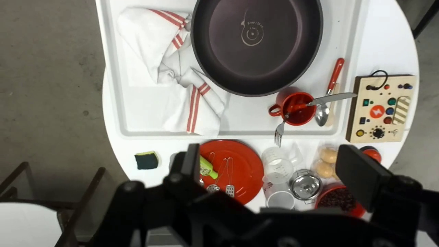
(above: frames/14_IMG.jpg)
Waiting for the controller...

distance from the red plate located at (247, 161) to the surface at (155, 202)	0.670 meters
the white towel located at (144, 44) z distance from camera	0.605 meters
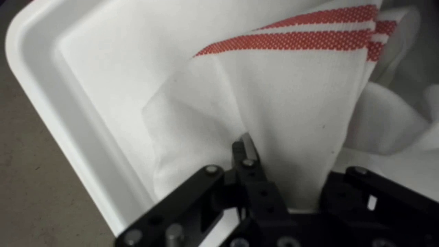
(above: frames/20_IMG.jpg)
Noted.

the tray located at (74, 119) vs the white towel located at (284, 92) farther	the tray
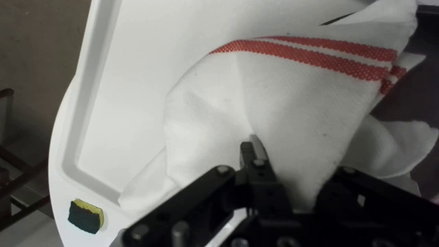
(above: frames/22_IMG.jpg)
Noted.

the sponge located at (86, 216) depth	0.474 meters
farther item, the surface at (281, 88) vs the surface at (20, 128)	the surface at (20, 128)
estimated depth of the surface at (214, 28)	0.319 meters
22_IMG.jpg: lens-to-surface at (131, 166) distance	0.420 meters
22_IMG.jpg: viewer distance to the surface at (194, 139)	0.176 meters
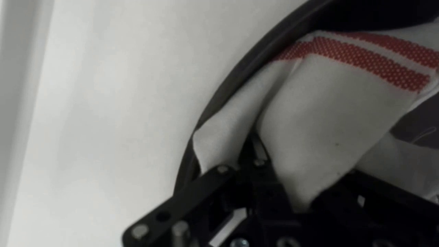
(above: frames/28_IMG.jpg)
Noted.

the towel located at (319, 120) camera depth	0.125 meters
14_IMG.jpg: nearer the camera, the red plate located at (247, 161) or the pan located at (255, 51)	the pan
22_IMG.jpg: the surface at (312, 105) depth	0.135 meters
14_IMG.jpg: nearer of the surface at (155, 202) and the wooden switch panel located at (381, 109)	the surface at (155, 202)
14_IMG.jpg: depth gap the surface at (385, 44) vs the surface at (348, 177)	0.505 meters
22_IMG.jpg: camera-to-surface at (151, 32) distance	0.339 meters
